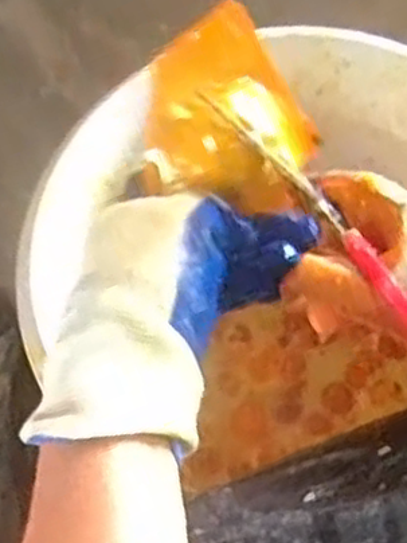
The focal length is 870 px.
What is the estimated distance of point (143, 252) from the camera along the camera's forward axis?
340 mm

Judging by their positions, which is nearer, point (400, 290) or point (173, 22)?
point (400, 290)

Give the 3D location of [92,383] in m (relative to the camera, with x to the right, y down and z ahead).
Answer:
(-0.039, 0.039, 0.307)

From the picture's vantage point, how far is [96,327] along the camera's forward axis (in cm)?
32.0

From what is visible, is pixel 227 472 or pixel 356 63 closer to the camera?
pixel 356 63

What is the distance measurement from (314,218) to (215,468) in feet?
1.041

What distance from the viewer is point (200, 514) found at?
35.2cm

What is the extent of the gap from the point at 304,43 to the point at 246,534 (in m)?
0.341

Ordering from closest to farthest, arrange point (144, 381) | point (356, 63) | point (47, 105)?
point (144, 381), point (356, 63), point (47, 105)

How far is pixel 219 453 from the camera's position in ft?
2.149

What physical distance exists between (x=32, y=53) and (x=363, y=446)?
30.30 inches

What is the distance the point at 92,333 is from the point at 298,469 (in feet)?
0.360

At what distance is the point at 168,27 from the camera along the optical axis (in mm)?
999

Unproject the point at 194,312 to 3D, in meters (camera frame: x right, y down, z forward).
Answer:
(-0.004, 0.016, 0.344)

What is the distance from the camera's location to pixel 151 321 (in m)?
0.326

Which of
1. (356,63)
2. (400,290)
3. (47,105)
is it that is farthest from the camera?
(47,105)

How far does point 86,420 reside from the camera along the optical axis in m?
0.300

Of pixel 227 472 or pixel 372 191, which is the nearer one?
pixel 372 191

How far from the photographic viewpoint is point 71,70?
999 millimetres

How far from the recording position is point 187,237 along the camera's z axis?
344 millimetres

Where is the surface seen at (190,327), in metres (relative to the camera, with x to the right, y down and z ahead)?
(-0.005, 0.022, 0.341)

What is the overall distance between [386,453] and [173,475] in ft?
0.319
